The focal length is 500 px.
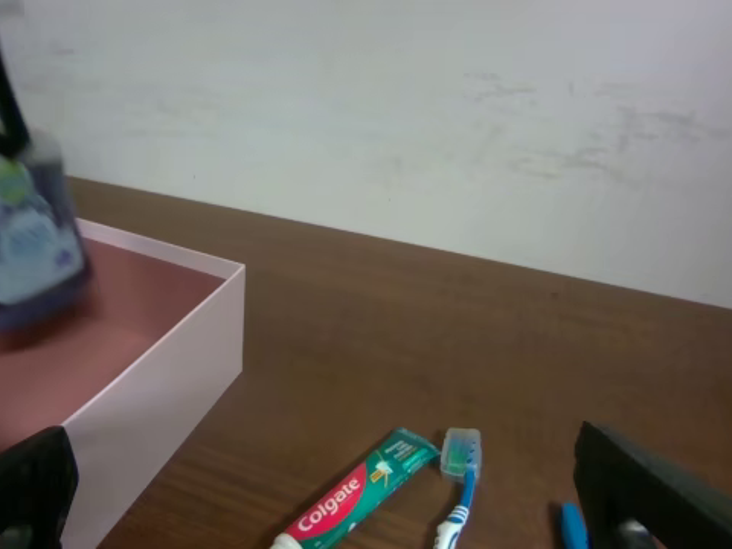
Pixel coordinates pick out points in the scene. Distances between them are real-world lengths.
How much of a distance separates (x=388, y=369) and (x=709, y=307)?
1.390ft

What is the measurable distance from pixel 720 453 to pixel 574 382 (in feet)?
0.337

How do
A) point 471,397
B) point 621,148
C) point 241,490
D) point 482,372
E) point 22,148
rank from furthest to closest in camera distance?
1. point 621,148
2. point 482,372
3. point 471,397
4. point 241,490
5. point 22,148

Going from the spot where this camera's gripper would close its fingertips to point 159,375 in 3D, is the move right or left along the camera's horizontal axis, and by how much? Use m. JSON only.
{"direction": "left", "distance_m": 0.098}

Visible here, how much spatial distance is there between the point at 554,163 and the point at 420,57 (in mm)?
188

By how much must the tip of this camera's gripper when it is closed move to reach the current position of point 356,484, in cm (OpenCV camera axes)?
(0.4, 8.5, 18.8)

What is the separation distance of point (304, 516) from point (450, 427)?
138 millimetres

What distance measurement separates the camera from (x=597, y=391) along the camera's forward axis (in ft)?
1.399

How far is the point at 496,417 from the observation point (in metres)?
0.378

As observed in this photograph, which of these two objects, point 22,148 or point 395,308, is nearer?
point 22,148

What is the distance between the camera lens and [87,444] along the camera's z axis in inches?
8.10

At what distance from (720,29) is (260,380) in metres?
0.524

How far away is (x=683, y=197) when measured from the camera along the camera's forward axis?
0.562 meters

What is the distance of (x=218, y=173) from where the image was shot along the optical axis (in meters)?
0.646

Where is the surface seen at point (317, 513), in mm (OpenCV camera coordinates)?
(-26, 127, 262)

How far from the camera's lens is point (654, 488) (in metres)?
0.078

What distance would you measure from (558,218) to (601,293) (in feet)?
0.322

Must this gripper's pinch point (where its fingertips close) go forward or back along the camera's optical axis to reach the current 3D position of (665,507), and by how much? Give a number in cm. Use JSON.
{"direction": "back", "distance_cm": 1.9}

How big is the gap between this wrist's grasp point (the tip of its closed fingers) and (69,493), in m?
0.047

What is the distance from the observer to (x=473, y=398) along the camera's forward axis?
15.42 inches

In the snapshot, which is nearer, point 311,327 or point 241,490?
point 241,490

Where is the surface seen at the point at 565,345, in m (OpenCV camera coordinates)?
(0.183, 0.066, 0.482)

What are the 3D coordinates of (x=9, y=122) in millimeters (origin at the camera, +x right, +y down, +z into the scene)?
(-182, -78, 233)

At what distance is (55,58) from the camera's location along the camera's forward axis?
0.615 metres

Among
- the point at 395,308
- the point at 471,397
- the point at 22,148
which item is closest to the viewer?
the point at 22,148

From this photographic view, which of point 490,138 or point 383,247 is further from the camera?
point 383,247

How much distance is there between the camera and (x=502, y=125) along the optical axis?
0.560 m
